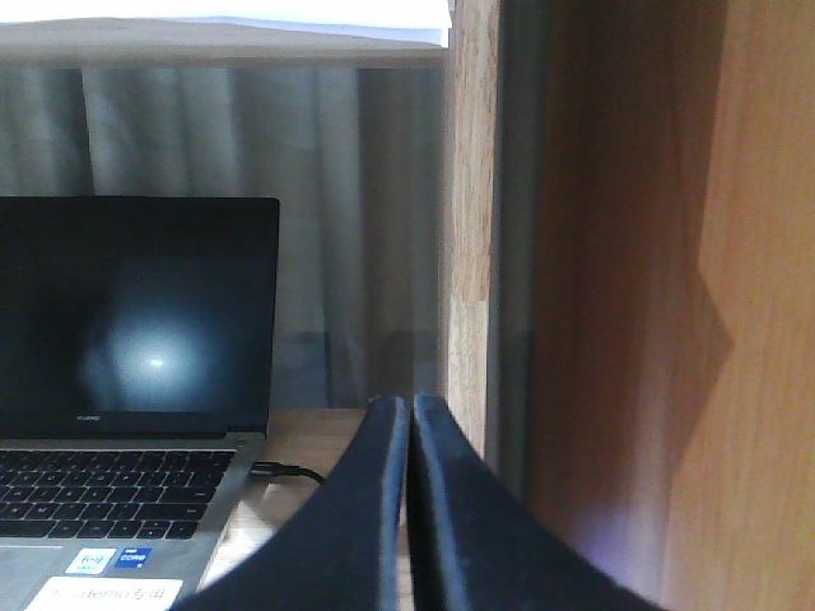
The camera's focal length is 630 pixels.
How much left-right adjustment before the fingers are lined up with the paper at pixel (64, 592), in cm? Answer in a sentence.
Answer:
To line the gripper up with the paper at pixel (64, 592), it needs to move 19.3cm left.
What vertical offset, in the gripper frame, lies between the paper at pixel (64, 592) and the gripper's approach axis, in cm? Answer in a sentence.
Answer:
Viewed through the wrist-mounted camera, the paper at pixel (64, 592) is displaced vertically from the gripper's boresight by 22.5cm down.
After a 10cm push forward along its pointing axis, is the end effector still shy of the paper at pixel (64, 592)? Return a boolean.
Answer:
true
